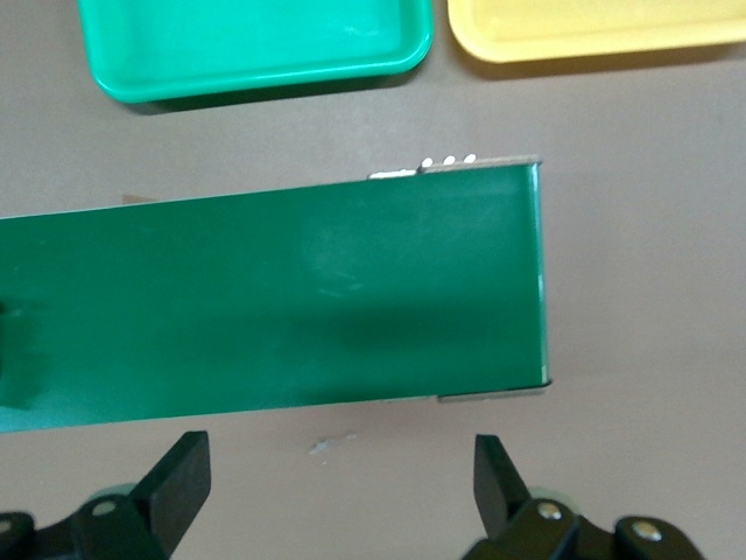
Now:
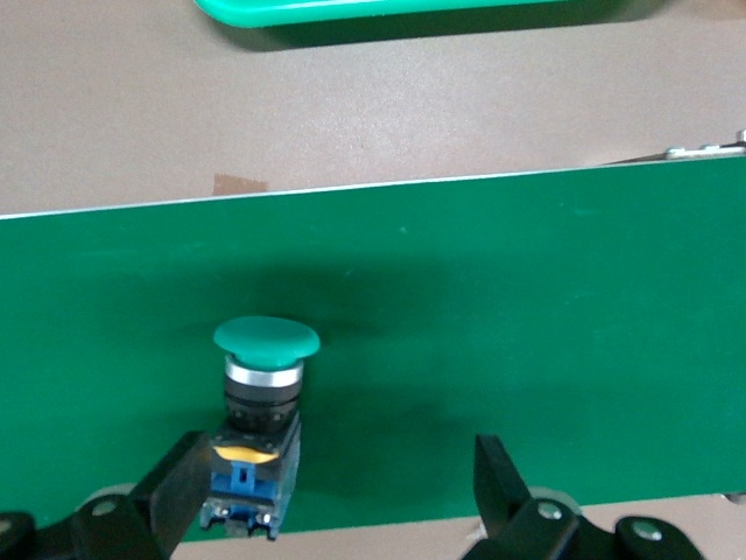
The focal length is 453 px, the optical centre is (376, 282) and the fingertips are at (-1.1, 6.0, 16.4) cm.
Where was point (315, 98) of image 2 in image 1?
[186, 143]
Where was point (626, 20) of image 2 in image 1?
[389, 87]
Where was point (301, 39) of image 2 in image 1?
[176, 106]
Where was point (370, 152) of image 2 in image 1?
[223, 177]
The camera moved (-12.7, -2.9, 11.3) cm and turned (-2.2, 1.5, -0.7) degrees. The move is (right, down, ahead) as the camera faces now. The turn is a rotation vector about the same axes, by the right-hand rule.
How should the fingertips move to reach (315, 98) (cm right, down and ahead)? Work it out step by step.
Match in image 1: (186, 143)
Lens distortion: small
Without the rotation = (186, 143) rotated by (2.2, -1.5, 0.7) degrees = (171, 120)
Disparity in x = 171 − 315 = -144 px
Pixels from centre = 171 − 376 = -205 px
Depth = (focal length × move right − pixels from centre × move ahead) / disparity = (453 × (-12.7) − (-205) × 11.3) / (-144) = (-5753.1 − (-2316.5)) / (-144) = -3436.6 / (-144) = 23.9 cm
Right of the camera = (x − centre x) × depth / focal length = (315 − 376) × 23.9 / 453 = -3.2 cm
Down from the camera = (y − centre y) × depth / focal length = (98 − 282) × 23.9 / 453 = -9.7 cm
Offset = (right, down, depth) − fingertips = (-3.2, -9.7, 23.9) − (-1.1, 6.0, 16.4) = (-2.1, -15.7, 7.5) cm
Is that point where the fingertips would close? no
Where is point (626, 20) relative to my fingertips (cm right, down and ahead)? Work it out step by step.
Match in image 1: (389, 87)
Lens distortion: small
Without the rotation = (389, 87) rotated by (2.2, -1.5, 0.7) degrees = (380, 66)
Disparity in x = 380 − 626 = -246 px
Pixels from centre = 380 − 376 = 4 px
Depth = (focal length × move right − pixels from centre × move ahead) / disparity = (453 × (-12.7) − 4 × 11.3) / (-246) = (-5753.1 − 45.2) / (-246) = -5798.3 / (-246) = 23.6 cm
Right of the camera ≈ 13.2 cm
Down from the camera ≈ -13.8 cm
Offset = (right, down, depth) − fingertips = (13.2, -13.8, 23.6) − (-1.1, 6.0, 16.4) = (14.3, -19.8, 7.2) cm
Is that point where the fingertips would close? no
